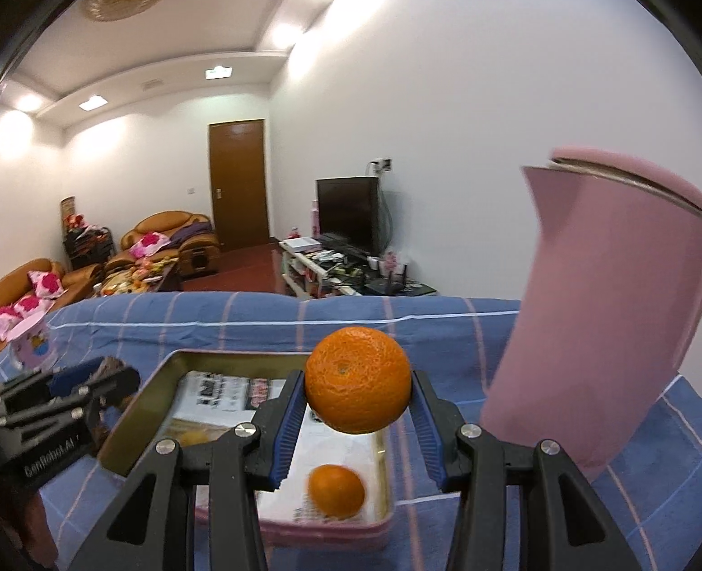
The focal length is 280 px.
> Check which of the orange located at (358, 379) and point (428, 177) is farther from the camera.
point (428, 177)
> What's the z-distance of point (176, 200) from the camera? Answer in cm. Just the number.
348.2
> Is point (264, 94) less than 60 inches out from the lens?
nope
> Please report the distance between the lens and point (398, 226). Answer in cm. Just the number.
154.4
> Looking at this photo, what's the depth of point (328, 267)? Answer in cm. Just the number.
167.8
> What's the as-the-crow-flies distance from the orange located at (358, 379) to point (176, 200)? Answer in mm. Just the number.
4508
